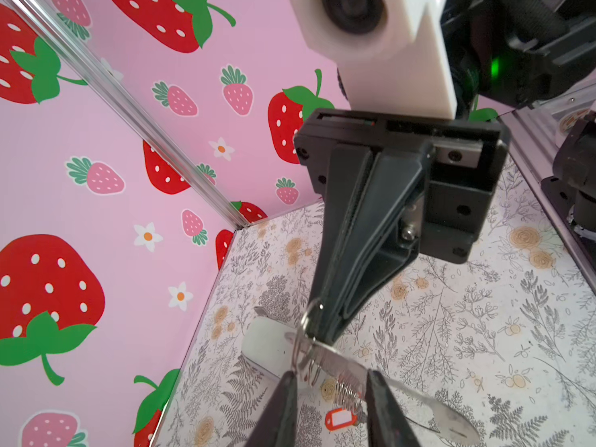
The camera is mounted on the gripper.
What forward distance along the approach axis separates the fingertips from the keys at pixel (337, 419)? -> 163 mm
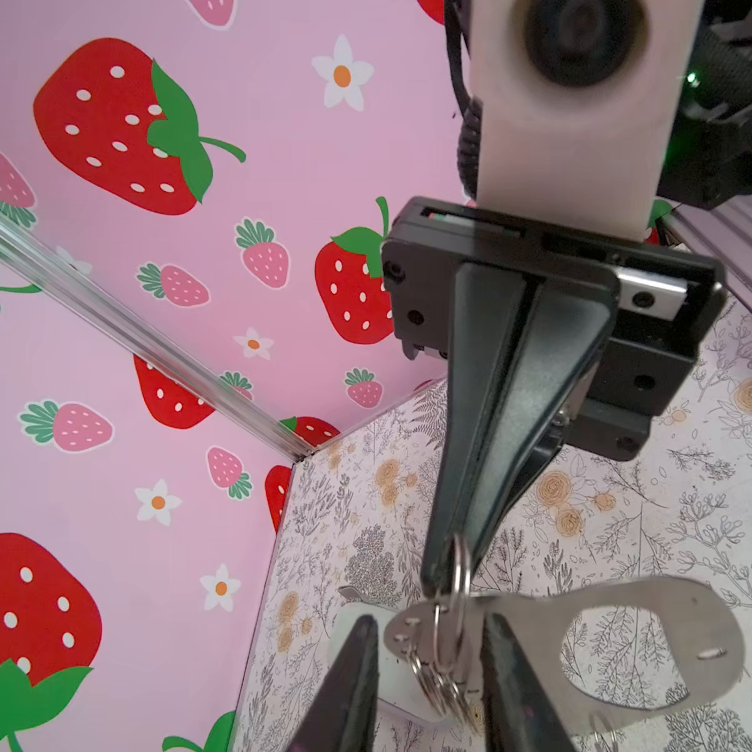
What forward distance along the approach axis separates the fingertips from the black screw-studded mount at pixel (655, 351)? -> 60 mm
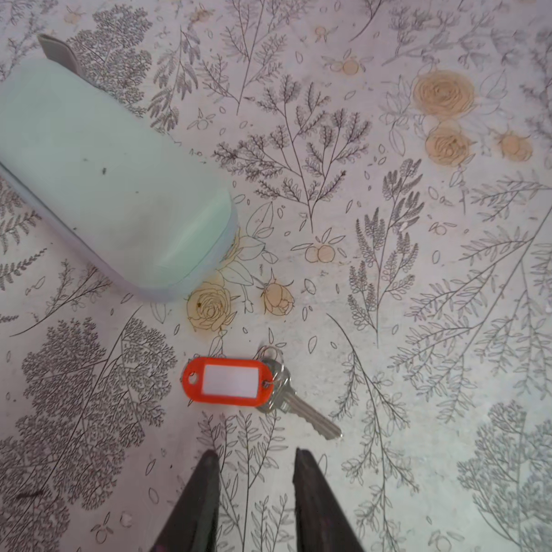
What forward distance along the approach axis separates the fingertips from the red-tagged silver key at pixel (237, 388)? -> 61 mm
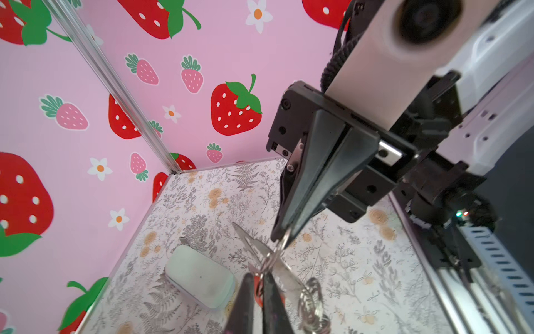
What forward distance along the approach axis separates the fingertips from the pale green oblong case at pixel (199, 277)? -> 194 mm
